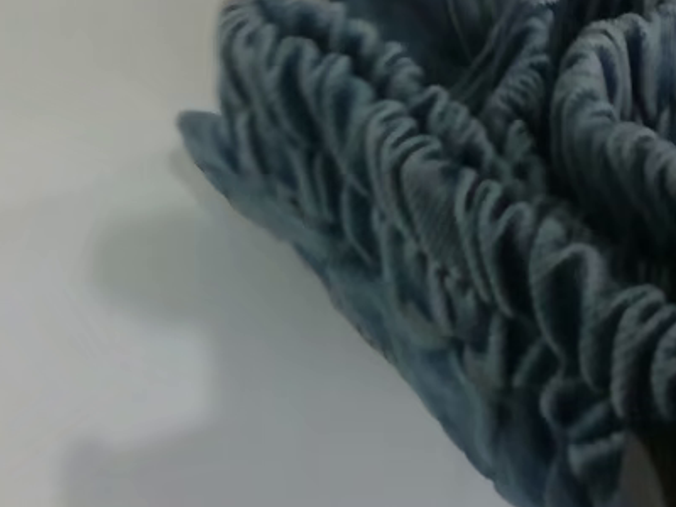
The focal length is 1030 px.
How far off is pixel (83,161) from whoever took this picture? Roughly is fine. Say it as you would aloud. three hundred thirteen millimetres
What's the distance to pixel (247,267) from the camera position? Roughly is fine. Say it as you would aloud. three hundred thirteen millimetres
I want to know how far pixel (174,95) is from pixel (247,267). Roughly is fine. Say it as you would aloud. fifty-eight millimetres
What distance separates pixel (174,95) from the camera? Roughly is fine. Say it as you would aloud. three hundred nineteen millimetres
